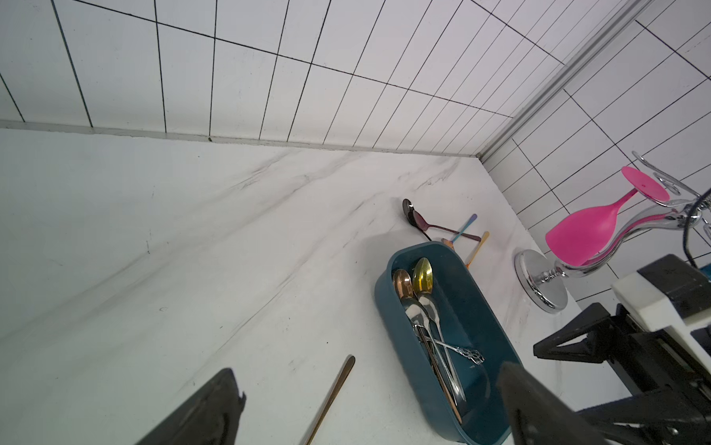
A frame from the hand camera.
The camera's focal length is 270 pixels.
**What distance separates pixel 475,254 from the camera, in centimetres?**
57.9 centimetres

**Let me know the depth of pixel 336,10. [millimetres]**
361 millimetres

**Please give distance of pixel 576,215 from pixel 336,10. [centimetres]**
50.4 centimetres

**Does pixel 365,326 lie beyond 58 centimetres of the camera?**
no

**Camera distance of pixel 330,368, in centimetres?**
32.5 centimetres

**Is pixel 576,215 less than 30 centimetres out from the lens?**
no

